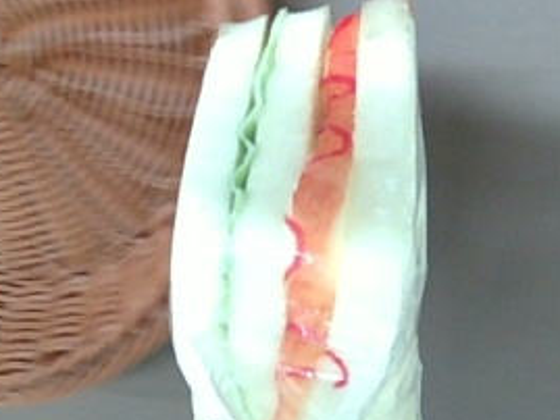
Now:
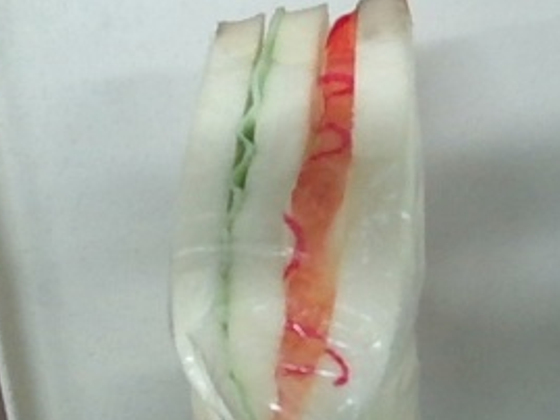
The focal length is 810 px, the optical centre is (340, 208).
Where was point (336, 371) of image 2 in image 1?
moved
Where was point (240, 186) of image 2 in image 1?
moved
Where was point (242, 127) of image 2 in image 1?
moved
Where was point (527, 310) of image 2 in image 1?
out of view
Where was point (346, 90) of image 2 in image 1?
moved
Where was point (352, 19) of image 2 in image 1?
moved
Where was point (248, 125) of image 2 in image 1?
moved
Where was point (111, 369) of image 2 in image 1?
out of view
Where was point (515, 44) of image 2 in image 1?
out of view
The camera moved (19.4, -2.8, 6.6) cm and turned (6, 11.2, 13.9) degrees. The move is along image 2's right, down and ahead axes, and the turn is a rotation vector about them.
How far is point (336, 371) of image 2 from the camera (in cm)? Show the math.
In image 1: it moved, so can't triangulate
Depth: about 16.3 cm
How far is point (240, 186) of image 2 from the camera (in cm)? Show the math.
In image 1: it moved, so can't triangulate
Depth: about 17.9 cm
